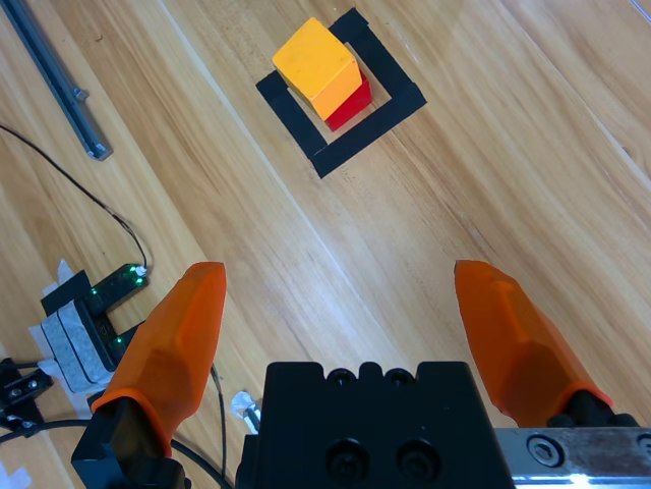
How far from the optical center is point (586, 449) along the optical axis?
7.3 centimetres

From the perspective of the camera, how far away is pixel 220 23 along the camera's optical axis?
348mm

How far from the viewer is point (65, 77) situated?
1.210 feet

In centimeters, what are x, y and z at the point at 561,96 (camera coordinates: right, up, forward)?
(17.4, 11.5, 29.1)

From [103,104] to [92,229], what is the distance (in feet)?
0.385

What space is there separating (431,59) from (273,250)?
0.645 ft

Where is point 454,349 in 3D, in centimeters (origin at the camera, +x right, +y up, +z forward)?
(9.7, -7.3, 30.0)

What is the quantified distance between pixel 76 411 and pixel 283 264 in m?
0.238

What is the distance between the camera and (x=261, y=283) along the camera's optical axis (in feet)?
1.087

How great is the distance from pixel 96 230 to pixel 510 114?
366mm

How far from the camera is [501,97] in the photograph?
299mm

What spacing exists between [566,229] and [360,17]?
0.756ft

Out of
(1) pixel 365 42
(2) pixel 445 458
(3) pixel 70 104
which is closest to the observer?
(2) pixel 445 458

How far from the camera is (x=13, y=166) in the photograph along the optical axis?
386 millimetres

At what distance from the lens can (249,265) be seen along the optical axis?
33.4cm

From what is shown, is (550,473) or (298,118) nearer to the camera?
(550,473)

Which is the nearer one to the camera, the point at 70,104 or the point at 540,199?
the point at 540,199

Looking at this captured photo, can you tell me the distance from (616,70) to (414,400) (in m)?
0.326

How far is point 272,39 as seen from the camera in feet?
1.108

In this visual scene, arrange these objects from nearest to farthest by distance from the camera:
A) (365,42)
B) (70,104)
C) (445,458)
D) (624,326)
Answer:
(445,458), (624,326), (365,42), (70,104)

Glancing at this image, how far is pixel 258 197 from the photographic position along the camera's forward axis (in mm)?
335

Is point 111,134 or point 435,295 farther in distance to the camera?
point 111,134

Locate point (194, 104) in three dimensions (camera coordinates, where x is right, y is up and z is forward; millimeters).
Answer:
(-115, 131, 350)
